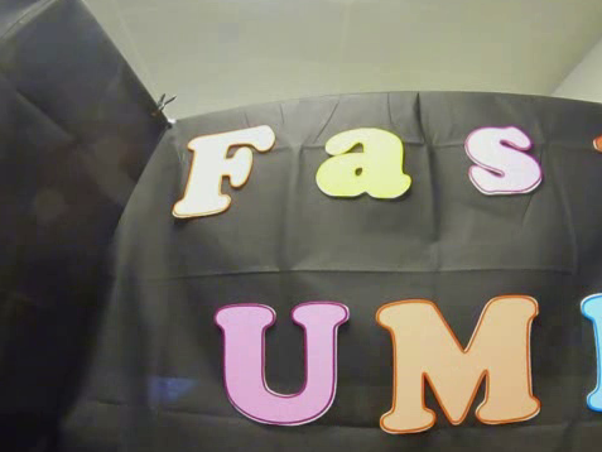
How far from the camera would you say the surface at (230, 71) is?
=> 89.9 inches
Along the viewing direction, how far away is the surface at (120, 72)?
=> 35.7 inches
Please estimate how far the surface at (515, 263) lies from the surface at (571, 145).
=> 17.1 inches
Taking depth into account, what's the distance between the surface at (120, 72) and the surface at (489, 68)?
=> 77.2 inches
From this vantage point, how far off is the surface at (481, 162)?
=> 35.6 inches
How far is the surface at (571, 145) from where the picture was taken?
=> 33.6 inches
Estimate the distance between the camera and the surface at (41, 159).
=> 26.9 inches
Which of these is closer to the viewer: the surface at (489, 68) or the surface at (515, 263)?
=> the surface at (515, 263)
